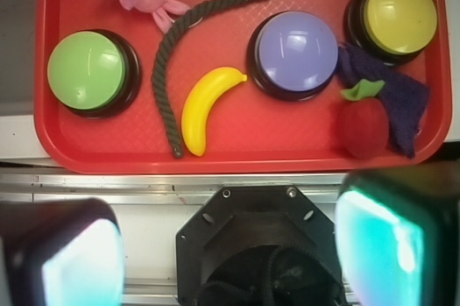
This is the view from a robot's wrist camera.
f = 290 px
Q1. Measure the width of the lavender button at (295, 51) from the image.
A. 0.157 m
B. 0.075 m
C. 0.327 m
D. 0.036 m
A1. B

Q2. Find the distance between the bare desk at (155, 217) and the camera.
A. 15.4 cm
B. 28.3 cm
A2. B

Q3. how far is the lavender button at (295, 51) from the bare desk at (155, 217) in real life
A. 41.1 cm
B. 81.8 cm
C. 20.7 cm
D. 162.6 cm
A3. C

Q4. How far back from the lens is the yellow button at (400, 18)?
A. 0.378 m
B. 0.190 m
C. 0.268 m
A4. C

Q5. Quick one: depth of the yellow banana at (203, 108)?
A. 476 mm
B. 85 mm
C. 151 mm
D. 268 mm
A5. D

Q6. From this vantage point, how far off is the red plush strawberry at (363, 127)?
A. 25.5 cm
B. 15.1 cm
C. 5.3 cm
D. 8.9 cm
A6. A

